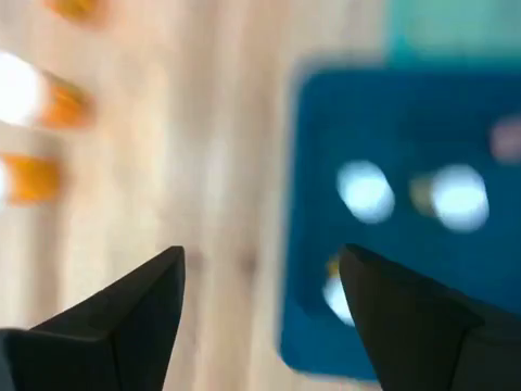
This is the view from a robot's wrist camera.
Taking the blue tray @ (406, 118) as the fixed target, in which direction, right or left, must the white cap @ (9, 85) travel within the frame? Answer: right
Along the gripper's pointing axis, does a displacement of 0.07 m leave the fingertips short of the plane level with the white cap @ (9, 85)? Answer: Yes.
